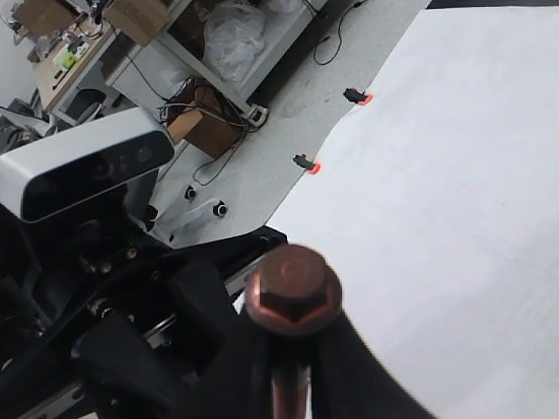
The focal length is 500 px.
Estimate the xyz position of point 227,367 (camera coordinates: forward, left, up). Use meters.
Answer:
(0.088, 0.009, -0.027)

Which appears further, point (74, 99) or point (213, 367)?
point (74, 99)

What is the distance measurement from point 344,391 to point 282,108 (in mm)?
2592

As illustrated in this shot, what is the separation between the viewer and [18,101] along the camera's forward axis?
142.93 inches

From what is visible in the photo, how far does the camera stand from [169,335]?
0.628 feet

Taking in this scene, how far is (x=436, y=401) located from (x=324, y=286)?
407mm

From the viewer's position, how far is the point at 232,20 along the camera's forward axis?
276.0cm

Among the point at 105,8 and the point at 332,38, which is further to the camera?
the point at 332,38

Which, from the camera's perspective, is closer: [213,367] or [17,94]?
[213,367]

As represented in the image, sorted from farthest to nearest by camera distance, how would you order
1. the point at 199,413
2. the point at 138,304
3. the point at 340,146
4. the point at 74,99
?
the point at 74,99
the point at 340,146
the point at 138,304
the point at 199,413

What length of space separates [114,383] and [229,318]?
4.2cm

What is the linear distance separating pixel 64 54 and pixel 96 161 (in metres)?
3.364

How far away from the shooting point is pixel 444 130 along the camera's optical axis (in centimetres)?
59.7

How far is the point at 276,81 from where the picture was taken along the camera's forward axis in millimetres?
2833

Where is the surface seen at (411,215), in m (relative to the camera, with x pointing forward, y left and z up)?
(0.567, -0.150, -0.007)

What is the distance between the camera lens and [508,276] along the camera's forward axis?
456 mm

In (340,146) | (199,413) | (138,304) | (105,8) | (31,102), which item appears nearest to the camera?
(199,413)

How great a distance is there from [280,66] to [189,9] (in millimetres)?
600

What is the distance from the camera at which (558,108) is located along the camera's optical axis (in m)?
0.505

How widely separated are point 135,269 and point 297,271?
129 millimetres

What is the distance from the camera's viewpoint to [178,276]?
195 millimetres

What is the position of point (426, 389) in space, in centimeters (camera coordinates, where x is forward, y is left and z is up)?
(45.5, -13.1, -16.0)

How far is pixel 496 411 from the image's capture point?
407 mm
